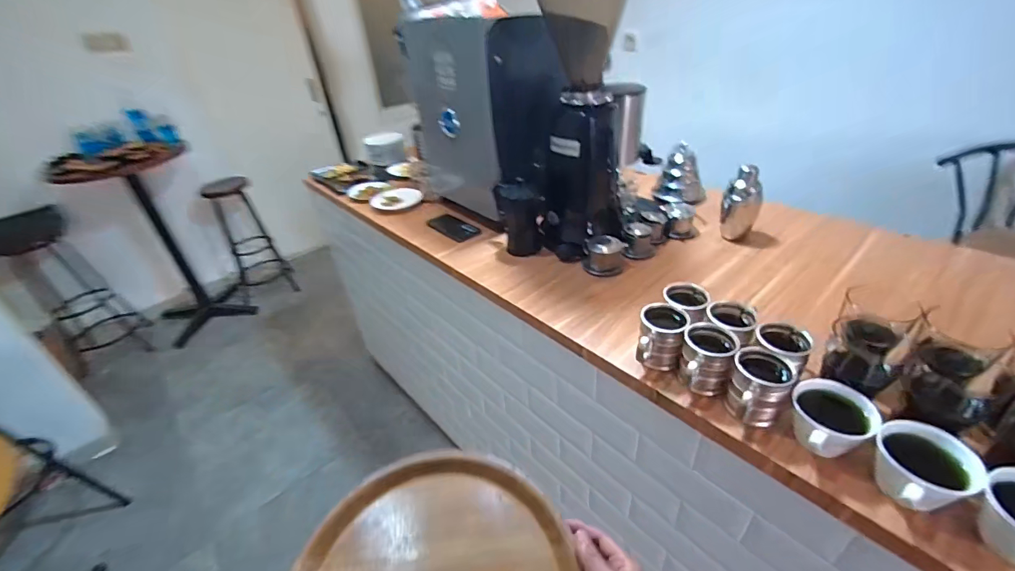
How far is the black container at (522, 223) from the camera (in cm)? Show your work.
Endpoints: (516, 182), (530, 255)
Physical span ≈ 18.4 cm
Span in pixels = √((530 − 516)² + (255 − 182)²) = 74 px
Focal length ≈ 430 px
Depth = focal length × physical span / span in pixels = 430 × 18.4 / 74 = 106.9 cm
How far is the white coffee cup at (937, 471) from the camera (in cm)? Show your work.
Endpoints: (873, 475), (988, 475)
Physical span ≈ 13.6 cm
Span in pixels = 988 − 873 = 115 px
Depth = focal length × physical span / span in pixels = 430 × 13.6 / 115 = 50.9 cm
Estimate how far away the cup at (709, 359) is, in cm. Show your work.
Endpoints: (709, 322), (709, 396)
Physical span ≈ 11.3 cm
Span in pixels = 396 − 322 = 74 px
Depth = focal length × physical span / span in pixels = 430 × 11.3 / 74 = 65.7 cm
